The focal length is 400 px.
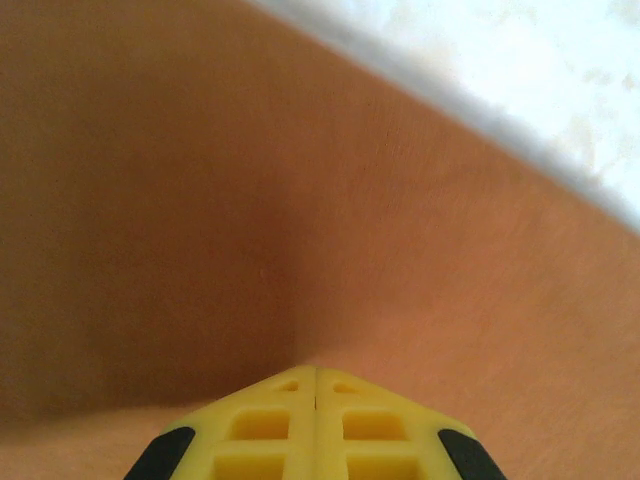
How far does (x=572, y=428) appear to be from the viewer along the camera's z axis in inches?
7.18

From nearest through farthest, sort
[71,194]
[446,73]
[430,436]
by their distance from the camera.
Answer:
[430,436]
[71,194]
[446,73]

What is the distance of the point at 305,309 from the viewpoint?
12.5cm

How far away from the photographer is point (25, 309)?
4.05 inches

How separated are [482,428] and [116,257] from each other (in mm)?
153

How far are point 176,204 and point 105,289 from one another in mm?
30

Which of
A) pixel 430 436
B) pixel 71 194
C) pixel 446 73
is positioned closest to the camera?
pixel 430 436

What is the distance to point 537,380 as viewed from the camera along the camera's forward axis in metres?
0.168

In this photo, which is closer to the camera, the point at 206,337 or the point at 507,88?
the point at 206,337

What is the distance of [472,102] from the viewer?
15.1 centimetres

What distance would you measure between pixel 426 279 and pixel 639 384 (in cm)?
14.3

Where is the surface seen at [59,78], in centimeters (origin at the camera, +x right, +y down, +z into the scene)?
(-6.6, -4.3, 10.1)

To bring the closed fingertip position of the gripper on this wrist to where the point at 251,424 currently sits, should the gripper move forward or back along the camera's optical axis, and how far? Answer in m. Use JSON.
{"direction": "back", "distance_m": 0.021}

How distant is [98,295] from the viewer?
0.350ft

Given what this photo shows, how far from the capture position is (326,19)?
0.131m

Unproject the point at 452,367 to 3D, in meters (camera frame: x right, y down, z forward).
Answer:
(0.053, 0.047, 0.149)

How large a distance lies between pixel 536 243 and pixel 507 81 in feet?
0.214

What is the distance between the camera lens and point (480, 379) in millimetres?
155

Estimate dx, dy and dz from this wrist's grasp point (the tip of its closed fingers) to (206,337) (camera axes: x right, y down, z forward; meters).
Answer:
(-0.032, -0.007, 0.022)

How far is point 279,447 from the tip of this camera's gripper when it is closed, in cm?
3.5

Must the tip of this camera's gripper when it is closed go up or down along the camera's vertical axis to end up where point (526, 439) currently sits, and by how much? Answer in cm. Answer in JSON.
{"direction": "down", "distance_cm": 5.3}

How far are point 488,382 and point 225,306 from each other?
0.111 meters

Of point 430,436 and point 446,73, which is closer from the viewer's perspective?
point 430,436

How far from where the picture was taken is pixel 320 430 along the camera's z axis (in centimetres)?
6.4

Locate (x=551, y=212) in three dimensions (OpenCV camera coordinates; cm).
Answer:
(9.6, -1.2, 15.7)

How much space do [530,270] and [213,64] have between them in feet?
0.456

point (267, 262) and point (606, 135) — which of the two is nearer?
point (267, 262)
